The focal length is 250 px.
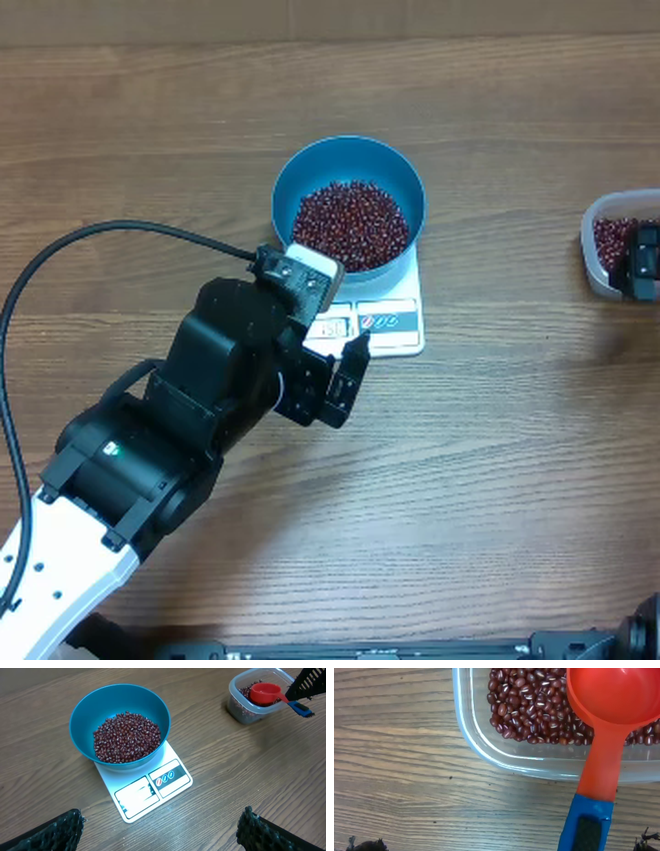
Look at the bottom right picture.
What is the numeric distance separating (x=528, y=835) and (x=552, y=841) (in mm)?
23

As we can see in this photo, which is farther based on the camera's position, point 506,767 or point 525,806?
point 525,806

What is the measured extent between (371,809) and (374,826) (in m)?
0.02

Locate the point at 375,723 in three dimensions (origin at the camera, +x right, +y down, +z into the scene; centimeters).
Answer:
(-11.7, -3.5, 24.8)

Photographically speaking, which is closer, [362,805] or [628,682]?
[628,682]

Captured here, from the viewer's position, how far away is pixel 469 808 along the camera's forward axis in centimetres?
24.2

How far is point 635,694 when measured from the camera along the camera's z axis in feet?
0.48

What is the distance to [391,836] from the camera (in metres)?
0.27

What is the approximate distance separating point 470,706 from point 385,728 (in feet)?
0.44

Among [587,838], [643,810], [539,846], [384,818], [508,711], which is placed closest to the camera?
[587,838]

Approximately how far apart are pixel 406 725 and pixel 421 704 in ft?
0.08

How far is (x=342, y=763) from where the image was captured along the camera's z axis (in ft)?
0.88

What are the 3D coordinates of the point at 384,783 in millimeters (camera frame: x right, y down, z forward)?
(-114, 24, 260)

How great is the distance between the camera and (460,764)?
0.24 metres

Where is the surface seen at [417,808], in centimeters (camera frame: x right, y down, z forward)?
(-8.0, 4.9, 25.6)

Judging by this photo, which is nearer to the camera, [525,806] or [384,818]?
[525,806]

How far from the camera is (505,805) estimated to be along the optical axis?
0.765ft

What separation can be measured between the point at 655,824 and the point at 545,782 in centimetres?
9.9

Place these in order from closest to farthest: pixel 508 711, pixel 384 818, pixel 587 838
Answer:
1. pixel 587 838
2. pixel 508 711
3. pixel 384 818

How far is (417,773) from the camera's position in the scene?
0.25 m

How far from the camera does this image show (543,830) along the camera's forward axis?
0.23 m

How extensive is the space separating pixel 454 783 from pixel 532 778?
0.244ft

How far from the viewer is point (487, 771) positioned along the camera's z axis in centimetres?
23.1
